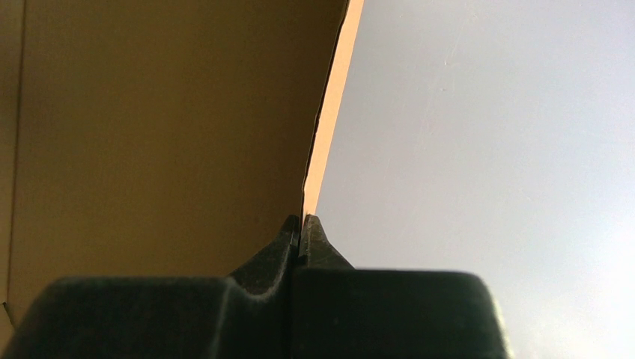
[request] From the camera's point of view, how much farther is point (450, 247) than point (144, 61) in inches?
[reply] 19.0 in
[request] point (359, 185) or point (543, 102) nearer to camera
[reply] Point (543, 102)
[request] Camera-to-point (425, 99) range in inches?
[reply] 21.5 in
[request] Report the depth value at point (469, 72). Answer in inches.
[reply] 20.3 in
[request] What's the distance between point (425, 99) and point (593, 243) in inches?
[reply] 16.3 in
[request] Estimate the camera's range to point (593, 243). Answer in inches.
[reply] 23.3 in
